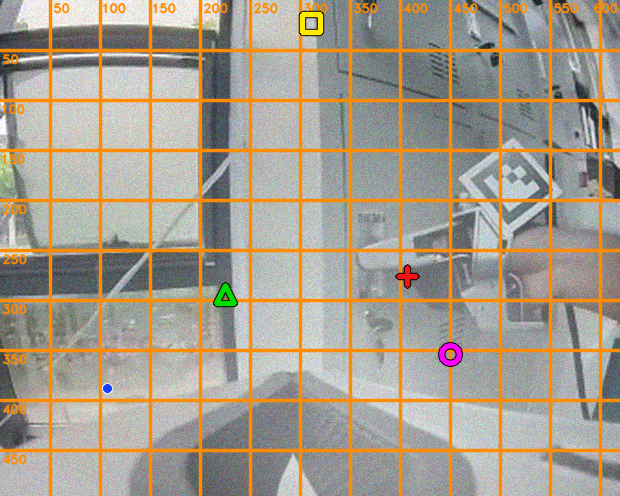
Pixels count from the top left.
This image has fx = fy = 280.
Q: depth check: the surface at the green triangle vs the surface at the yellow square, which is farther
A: the surface at the green triangle
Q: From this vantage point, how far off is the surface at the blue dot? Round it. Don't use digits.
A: ninety-six centimetres
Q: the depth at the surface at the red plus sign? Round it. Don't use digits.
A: thirty-two centimetres
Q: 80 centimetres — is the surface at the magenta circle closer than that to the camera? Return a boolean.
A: true
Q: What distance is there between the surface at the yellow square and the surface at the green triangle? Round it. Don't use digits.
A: eighty-five centimetres
